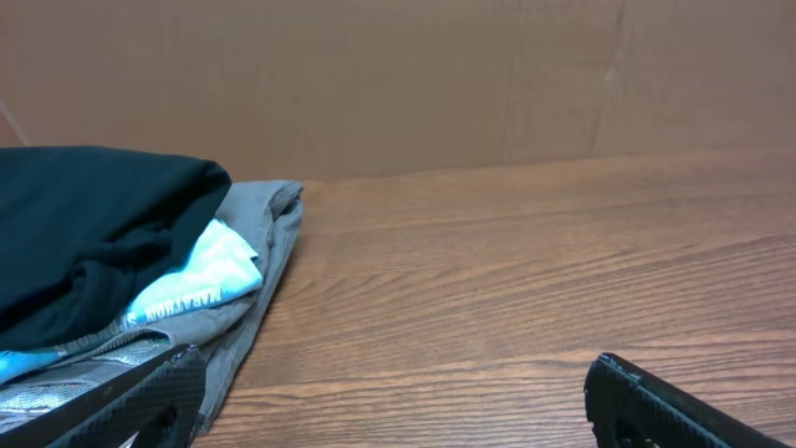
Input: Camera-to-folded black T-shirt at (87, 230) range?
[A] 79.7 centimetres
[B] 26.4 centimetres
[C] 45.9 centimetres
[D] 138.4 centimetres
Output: B
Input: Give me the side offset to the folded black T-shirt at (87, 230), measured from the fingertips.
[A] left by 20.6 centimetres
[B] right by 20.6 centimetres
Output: A
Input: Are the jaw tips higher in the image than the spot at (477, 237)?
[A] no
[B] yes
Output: A
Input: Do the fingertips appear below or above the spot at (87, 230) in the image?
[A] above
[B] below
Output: B
